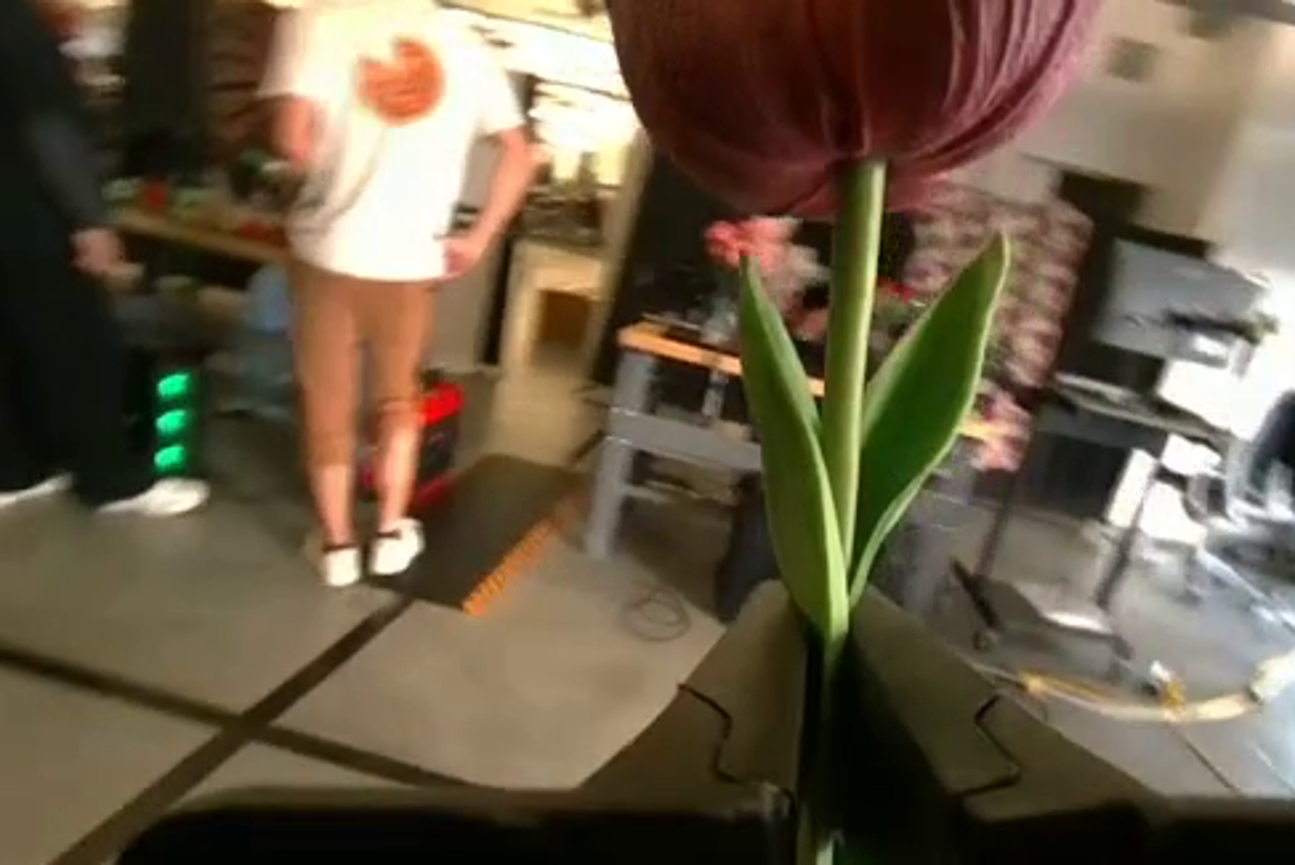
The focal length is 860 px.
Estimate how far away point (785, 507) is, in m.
0.096
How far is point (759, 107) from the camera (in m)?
0.088
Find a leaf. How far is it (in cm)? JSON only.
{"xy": [921, 389], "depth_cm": 10.1}
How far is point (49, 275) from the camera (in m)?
2.054
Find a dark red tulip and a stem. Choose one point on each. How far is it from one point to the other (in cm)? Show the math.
Dark red tulip: at (785, 89), depth ≈ 8.6 cm
Stem: at (862, 176), depth ≈ 9.2 cm
Offset in the image plane ≈ 1.1 cm
Depth offset = 9.2 - 8.6 = 0.6 cm
Distance = √(offset in the image plane² + depth offset²) = √(1.1² + 0.6²) = 1.3 cm
